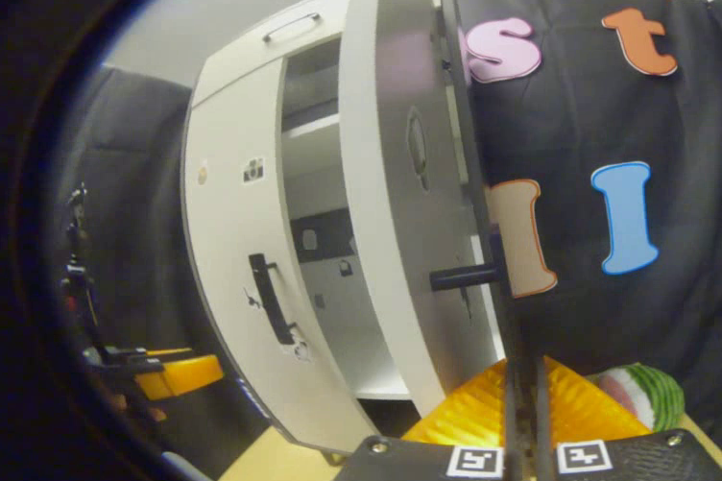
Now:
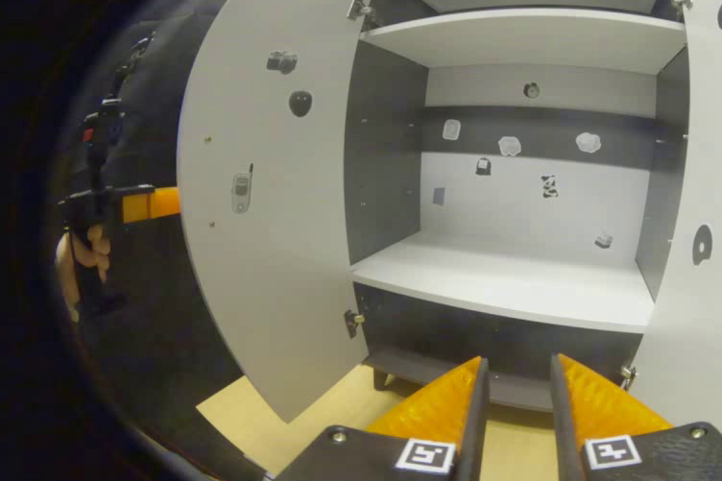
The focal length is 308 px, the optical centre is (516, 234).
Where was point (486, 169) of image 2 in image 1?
[347, 270]
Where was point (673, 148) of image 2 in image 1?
[476, 214]
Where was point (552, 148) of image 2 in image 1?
hidden
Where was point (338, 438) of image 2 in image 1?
on the gripper
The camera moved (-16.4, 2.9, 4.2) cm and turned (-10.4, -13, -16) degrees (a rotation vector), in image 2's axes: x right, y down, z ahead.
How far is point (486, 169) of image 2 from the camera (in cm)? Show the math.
In image 1: (347, 270)
Lens distortion: too large to triangulate
Depth by eye ≈ 58.7 cm
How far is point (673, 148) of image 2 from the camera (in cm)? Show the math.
In image 1: (476, 214)
Lens distortion: too large to triangulate
Depth by eye ≈ 39.0 cm
